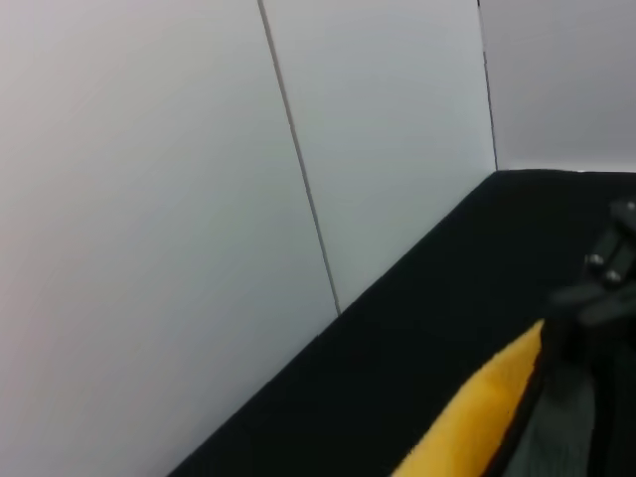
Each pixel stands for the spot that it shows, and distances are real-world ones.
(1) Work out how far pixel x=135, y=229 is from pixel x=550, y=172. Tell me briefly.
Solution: As the crow flies, pixel x=135, y=229 to pixel x=550, y=172 is 0.589 m.
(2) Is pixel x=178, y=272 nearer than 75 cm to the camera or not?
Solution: Yep.
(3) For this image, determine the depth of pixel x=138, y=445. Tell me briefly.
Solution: In camera coordinates, pixel x=138, y=445 has a depth of 0.453 m.
